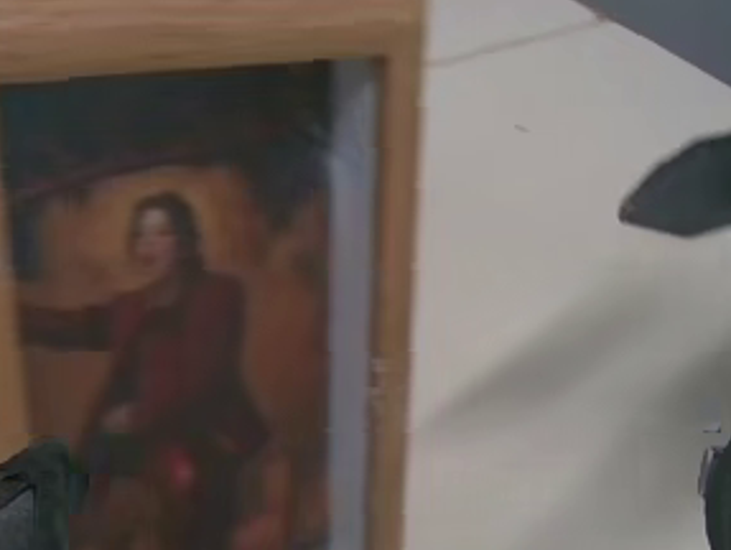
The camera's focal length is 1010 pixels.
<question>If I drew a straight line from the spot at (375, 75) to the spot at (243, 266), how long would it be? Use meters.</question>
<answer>approx 0.047 metres</answer>
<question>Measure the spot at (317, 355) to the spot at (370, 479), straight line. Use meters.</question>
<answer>I get 0.036 metres.</answer>
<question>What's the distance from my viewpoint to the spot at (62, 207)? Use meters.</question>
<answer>The camera is 0.178 metres from the spot at (62, 207).</answer>
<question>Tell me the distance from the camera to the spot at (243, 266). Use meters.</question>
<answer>It's roughly 0.210 metres from the lens.</answer>
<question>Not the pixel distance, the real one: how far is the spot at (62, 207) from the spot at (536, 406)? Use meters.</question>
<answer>It comes to 0.230 metres.</answer>
